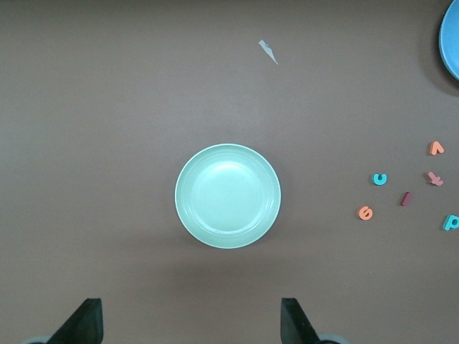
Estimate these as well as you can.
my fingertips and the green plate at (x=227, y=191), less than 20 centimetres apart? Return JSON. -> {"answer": false}
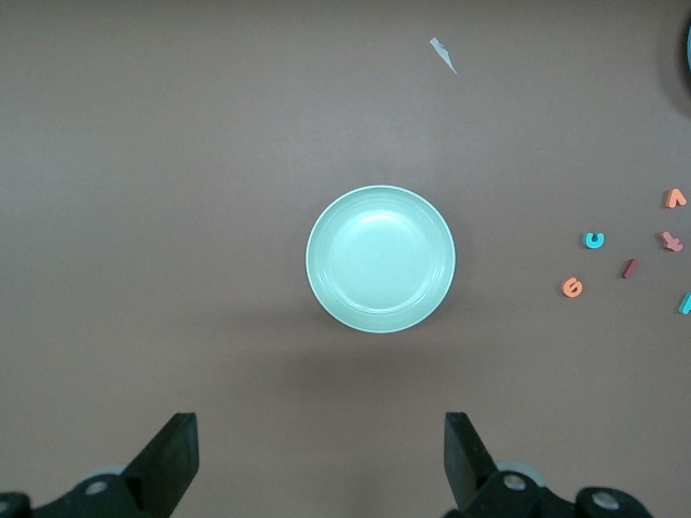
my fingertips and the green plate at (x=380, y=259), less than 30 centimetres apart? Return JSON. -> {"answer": false}
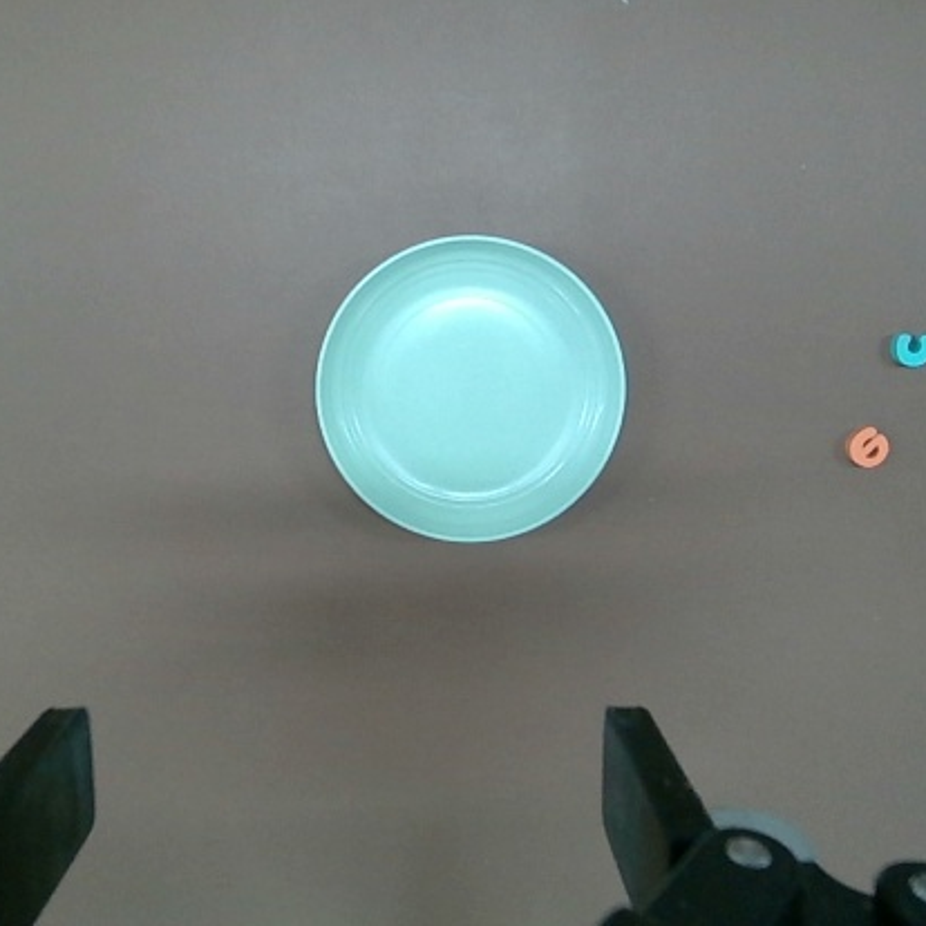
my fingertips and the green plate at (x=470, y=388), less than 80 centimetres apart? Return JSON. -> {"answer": true}
